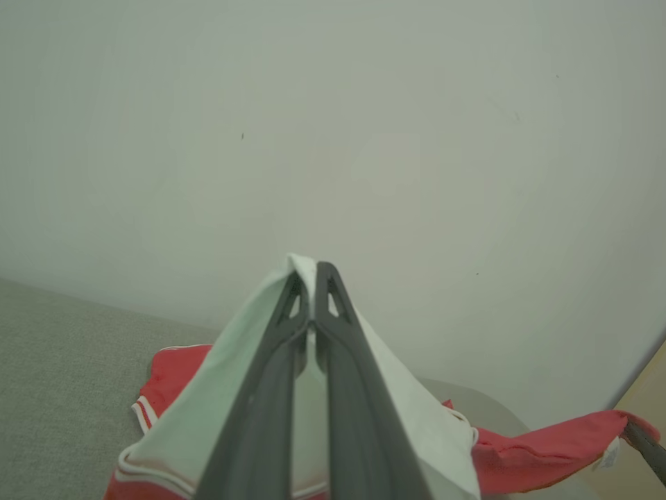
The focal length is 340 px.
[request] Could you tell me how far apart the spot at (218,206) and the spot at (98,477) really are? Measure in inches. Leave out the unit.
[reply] 16.1
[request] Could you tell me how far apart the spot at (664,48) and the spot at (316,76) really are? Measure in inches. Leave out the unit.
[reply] 29.8
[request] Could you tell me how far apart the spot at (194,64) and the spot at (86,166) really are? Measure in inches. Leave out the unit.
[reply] 8.5
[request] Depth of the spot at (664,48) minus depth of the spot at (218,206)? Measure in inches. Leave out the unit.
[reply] 6.9
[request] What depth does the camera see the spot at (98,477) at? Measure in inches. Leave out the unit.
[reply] 8.0
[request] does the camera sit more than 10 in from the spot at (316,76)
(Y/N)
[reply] Y
